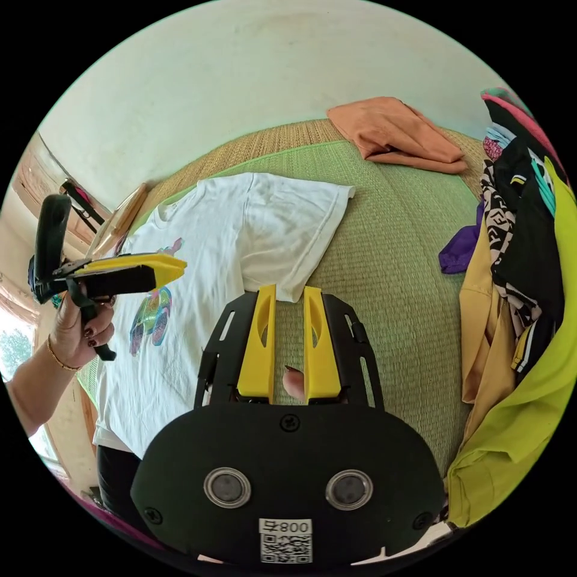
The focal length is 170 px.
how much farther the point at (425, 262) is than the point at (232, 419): 118 mm
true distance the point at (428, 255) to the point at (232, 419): 239 mm
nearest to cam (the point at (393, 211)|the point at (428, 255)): the point at (428, 255)
